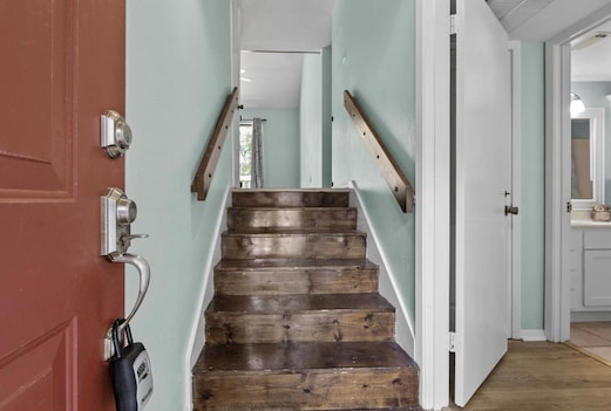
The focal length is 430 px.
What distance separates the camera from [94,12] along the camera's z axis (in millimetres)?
678

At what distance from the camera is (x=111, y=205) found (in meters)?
0.71

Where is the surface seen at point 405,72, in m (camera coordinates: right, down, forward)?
(0.49, -0.65, 2.02)

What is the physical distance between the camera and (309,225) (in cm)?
306

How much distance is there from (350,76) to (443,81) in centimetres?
180

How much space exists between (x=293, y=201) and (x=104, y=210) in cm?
263

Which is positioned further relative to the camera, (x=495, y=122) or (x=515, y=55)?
(x=515, y=55)

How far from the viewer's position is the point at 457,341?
73.6 inches

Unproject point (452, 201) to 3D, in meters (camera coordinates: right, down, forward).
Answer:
(0.90, -0.02, 2.57)

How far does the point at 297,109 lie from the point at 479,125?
24.5 feet

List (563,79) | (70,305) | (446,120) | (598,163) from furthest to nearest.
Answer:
1. (598,163)
2. (563,79)
3. (446,120)
4. (70,305)

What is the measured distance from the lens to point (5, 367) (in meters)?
0.50

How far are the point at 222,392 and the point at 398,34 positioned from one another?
188 centimetres

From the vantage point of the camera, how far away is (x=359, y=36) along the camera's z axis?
10.1 feet

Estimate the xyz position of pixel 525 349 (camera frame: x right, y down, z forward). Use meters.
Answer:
(1.41, 0.92, 2.68)

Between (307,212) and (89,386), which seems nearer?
(89,386)

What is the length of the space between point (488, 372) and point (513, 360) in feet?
1.41

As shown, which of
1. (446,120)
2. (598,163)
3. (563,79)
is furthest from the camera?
(598,163)

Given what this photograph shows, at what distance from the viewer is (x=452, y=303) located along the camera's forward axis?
287 cm

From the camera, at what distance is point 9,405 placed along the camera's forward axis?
52 cm

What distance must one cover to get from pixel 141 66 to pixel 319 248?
177 centimetres

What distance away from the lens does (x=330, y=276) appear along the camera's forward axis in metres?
2.46

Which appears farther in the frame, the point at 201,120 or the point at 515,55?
the point at 515,55
